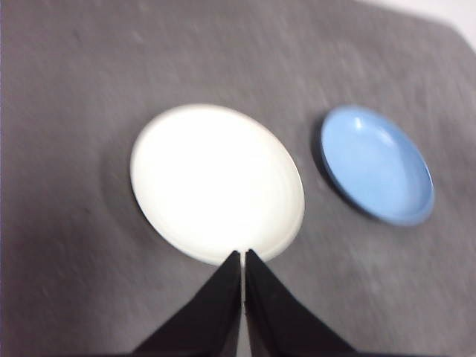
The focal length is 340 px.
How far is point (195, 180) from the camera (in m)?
0.390
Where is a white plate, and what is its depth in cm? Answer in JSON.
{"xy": [216, 182], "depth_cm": 40.0}
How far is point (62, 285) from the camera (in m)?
0.286
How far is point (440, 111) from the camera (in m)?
0.720
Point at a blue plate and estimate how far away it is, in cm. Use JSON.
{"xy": [377, 164], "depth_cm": 53.7}
